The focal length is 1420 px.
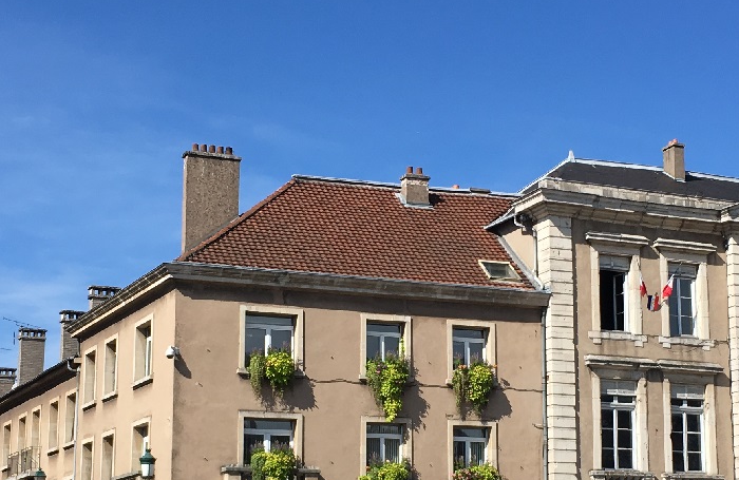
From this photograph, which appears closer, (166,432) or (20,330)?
(166,432)

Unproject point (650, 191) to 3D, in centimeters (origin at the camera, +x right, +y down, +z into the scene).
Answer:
(835, -144, 4209)

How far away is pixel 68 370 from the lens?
144ft

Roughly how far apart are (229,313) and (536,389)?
8.57m

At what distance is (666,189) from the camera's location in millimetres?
43041

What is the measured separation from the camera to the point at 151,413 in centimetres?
3574

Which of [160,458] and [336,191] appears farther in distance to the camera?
[336,191]

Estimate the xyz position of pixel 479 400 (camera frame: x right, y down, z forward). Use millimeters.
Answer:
(2889, 4199, 36971)

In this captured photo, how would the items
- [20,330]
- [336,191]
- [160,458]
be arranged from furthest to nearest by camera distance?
[20,330] > [336,191] > [160,458]

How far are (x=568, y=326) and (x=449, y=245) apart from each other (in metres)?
4.20

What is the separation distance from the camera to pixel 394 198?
42136 mm

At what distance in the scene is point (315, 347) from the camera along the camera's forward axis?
36195mm

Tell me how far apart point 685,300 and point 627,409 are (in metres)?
3.94

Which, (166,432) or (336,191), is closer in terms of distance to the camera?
(166,432)

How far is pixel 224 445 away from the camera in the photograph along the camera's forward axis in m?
34.7

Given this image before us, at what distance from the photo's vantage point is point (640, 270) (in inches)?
1573

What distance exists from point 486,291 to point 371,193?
5.87m

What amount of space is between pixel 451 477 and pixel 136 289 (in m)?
9.48

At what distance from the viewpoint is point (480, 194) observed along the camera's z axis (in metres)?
43.9

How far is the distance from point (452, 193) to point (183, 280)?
11200 mm

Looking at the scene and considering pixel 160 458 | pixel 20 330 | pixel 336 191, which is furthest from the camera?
pixel 20 330

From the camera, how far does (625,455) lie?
3870 cm

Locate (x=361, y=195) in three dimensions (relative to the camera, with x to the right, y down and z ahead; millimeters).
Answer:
(-218, -1271, 41529)
